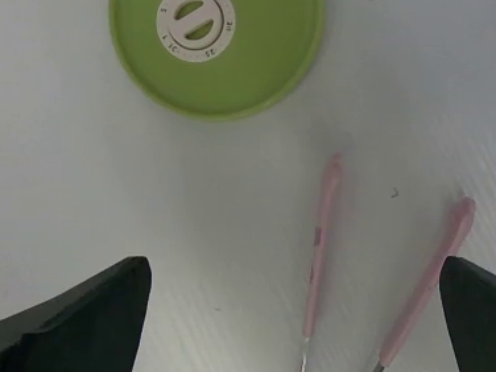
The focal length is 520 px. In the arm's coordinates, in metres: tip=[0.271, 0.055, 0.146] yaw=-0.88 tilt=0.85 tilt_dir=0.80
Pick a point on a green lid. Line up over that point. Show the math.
Green lid: at (215, 7)
Where the gripper would land: (325, 231)
Offset right in the picture ≈ -0.058 m
Offset up in the picture ≈ 0.120 m
Picture right, in the arm's axes = (cos(yaw), sin(yaw)) = (cos(-0.88), sin(-0.88)) = (0.637, -0.771)
Picture up, in the arm's axes = (-sin(yaw), cos(yaw)) = (0.771, 0.637)
Move = offset right × picture right + offset up × picture up = -0.058 × (0.637, -0.771) + 0.120 × (0.771, 0.637) = (0.056, 0.121) m
Target = tip + move = (0.271, 0.055) + (0.056, 0.121) = (0.327, 0.176) m
Length of the move = √(0.056² + 0.121²) = 0.133 m
Lined up before moving (within 0.02 m)? 0.133 ≥ 0.02, so no
